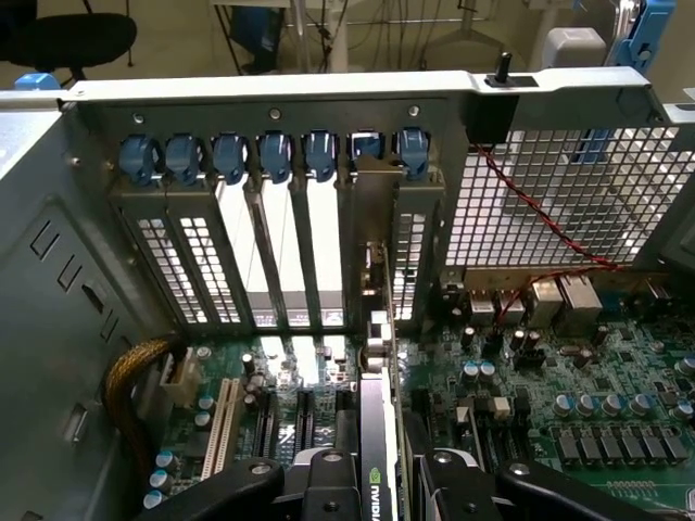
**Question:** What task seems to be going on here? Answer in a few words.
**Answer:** Installing or removing a graphics card

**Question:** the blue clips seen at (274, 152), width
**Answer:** about 13 millimeters

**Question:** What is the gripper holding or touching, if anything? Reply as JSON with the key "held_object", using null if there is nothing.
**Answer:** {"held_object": "NVIDIA graphics card"}

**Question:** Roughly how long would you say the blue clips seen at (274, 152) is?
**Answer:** about 22 millimeters

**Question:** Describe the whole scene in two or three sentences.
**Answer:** The camera looks down into an open metal computer case with a green circuit board at the bottom. A row of blue latches lines the expansion slots at the back, next to a metal mesh panel with a red wire in front of it. Black gripper parts reach in from the bottom of the view, and a chair stands on the floor beyond the case.

